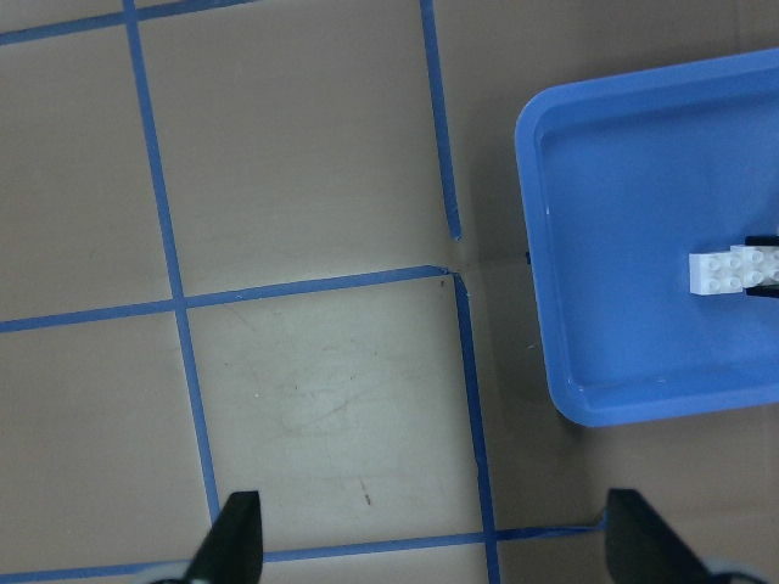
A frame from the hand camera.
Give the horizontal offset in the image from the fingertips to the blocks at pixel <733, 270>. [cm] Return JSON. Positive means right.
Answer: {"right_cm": 25}
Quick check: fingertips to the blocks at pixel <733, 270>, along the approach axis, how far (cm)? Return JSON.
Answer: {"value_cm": 29}
